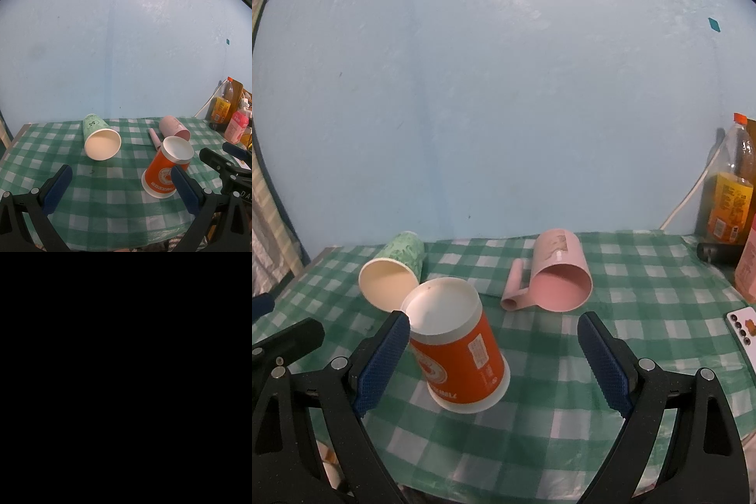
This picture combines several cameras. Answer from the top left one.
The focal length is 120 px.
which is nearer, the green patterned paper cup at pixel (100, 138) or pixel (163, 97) green patterned paper cup at pixel (100, 138)
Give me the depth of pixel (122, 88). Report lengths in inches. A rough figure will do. 16
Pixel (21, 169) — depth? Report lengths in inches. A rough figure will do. 8
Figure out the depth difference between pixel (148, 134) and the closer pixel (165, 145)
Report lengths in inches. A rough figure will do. 8
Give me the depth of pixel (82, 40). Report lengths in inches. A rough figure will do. 11
